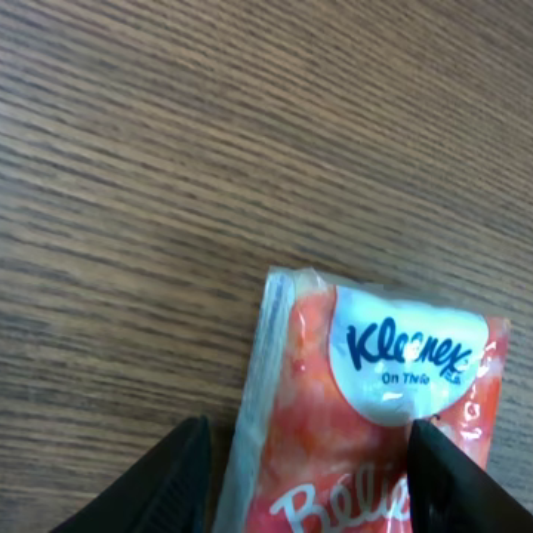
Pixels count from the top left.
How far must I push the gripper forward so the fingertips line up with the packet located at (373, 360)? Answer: Around 0.5 centimetres.
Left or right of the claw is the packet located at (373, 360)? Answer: Right.
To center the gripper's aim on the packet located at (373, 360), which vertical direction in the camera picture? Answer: Up.
